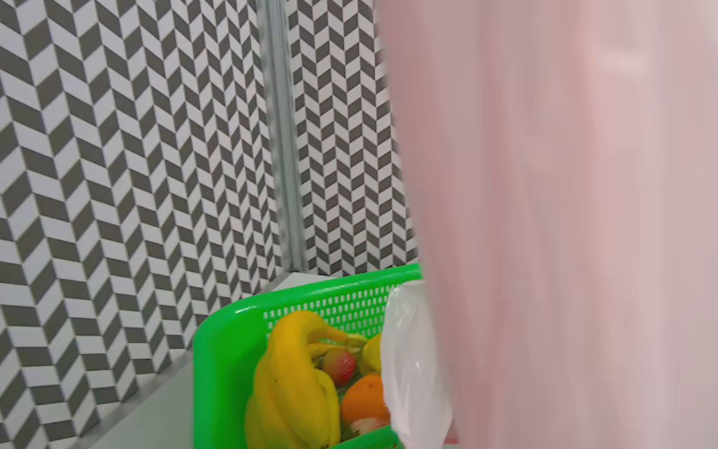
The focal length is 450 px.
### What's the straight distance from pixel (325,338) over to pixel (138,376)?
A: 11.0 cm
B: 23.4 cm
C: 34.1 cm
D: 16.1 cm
B

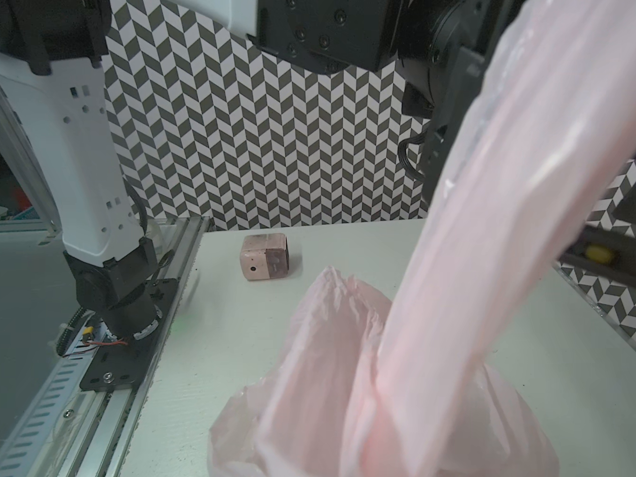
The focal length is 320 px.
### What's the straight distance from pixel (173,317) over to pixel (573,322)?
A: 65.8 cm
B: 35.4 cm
A

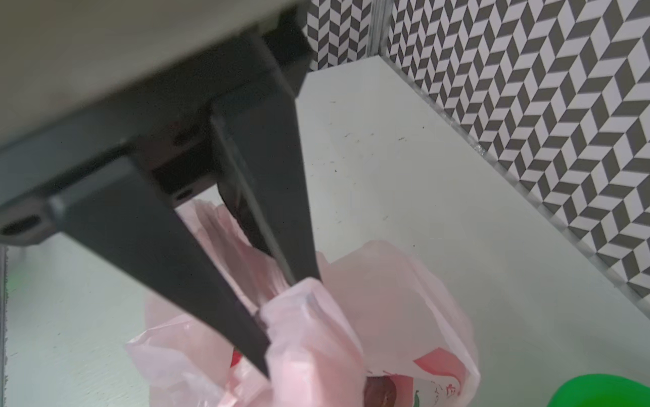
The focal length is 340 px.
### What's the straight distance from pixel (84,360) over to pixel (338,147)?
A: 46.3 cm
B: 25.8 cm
A

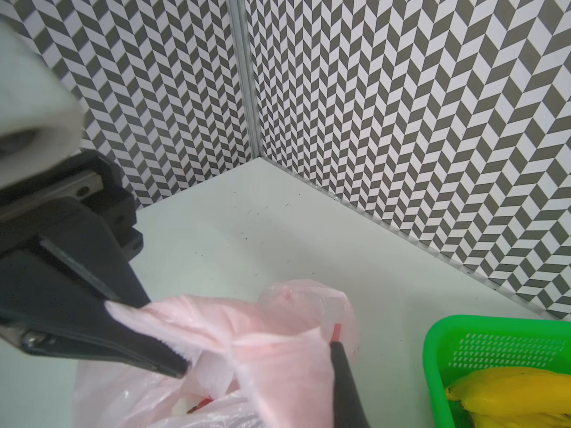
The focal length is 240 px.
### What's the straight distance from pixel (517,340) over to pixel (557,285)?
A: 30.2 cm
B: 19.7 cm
B

